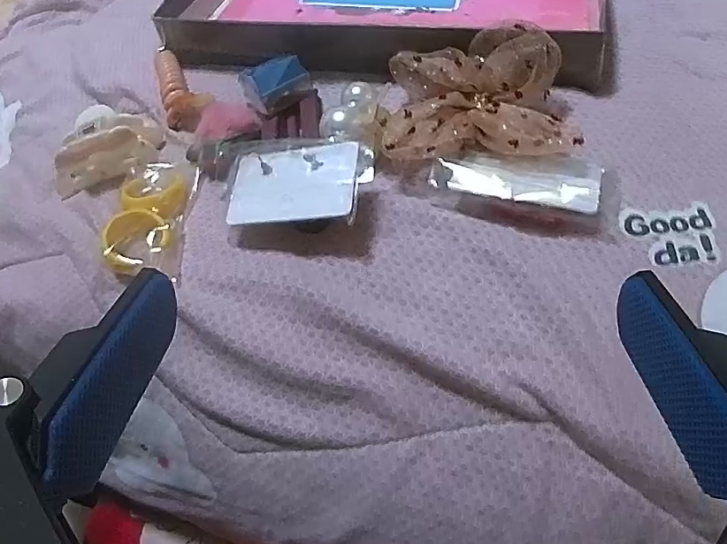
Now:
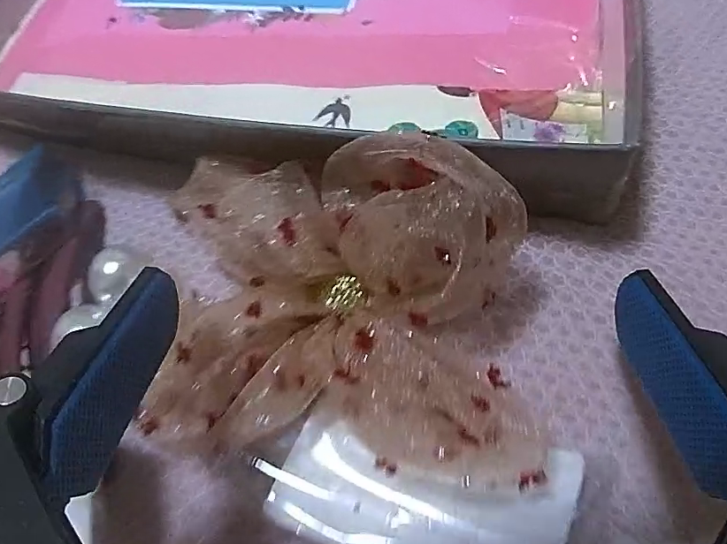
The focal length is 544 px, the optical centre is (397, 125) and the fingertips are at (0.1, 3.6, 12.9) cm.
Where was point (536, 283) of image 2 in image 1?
[566, 105]
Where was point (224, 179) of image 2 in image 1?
[415, 55]
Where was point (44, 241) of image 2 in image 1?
[285, 98]
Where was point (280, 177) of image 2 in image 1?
[446, 51]
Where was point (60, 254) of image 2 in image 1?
[302, 103]
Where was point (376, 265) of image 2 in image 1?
[497, 77]
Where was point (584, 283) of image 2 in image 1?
[588, 105]
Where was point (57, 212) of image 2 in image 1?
[300, 80]
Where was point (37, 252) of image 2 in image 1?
[280, 103]
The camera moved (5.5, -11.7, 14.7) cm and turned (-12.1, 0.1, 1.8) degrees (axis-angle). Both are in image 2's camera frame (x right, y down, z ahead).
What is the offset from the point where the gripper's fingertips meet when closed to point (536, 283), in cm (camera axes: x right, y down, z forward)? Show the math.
Same point in image 1: (566, 105)
Lens distortion: small
Corrected for the turn = (566, 105) rotated by (12.1, -0.1, -1.8) degrees = (568, -18)
Disparity in y = -18 - 283 = -301 px
Pixels from centre = -18 - 125 = -143 px
Depth = (focal length * move down - pixels from centre * move ahead) / disparity = (544 * (-11.7) - (-143) * 14.7) / (-301) = (-6364.8 - (-2102.1)) / (-301) = -4262.7 / (-301) = 14.2 cm
Right of the camera: about 3.8 cm
Down from the camera: about 4.4 cm
From the fingertips = (right, down, depth) - fingertips = (3.8, 4.4, 14.2) - (0.1, 3.6, 12.9) = (3.7, 0.8, 1.3) cm
Between the fingers? maybe
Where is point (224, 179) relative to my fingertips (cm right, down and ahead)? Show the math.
Same point in image 1: (415, 55)
Lens distortion: small
Corrected for the turn = (415, 55) rotated by (12.1, -0.1, -1.8) degrees = (411, -67)
Disparity in y = -67 - 179 = -246 px
Pixels from centre = -67 - 125 = -192 px
Depth = (focal length * move down - pixels from centre * move ahead) / disparity = (544 * (-11.7) - (-192) * 14.7) / (-246) = (-6364.8 - (-2822.4)) / (-246) = -3542.4 / (-246) = 14.4 cm
Right of the camera: about -4.8 cm
Down from the camera: about 1.5 cm
From the fingertips = (right, down, depth) - fingertips = (-4.8, 1.5, 14.4) - (0.1, 3.6, 12.9) = (-4.9, -2.1, 1.5) cm
Between the fingers? no
